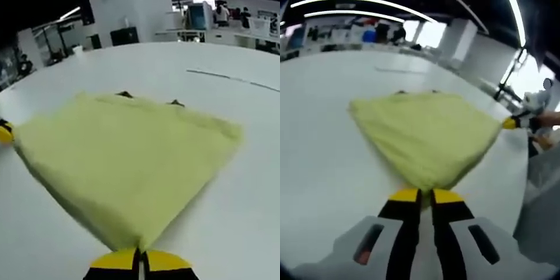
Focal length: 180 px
deeper object, the surface at column 24, row 170 vs the surface at column 96, row 83:
the surface at column 96, row 83
shallower of the garment seen at column 127, row 155 and the surface at column 88, row 257:
the surface at column 88, row 257
distant one of the surface at column 13, row 187, the surface at column 92, row 210:
the surface at column 13, row 187
the surface at column 31, row 207 distance from viewpoint:
7 inches
depth of the surface at column 131, row 193:
6 inches
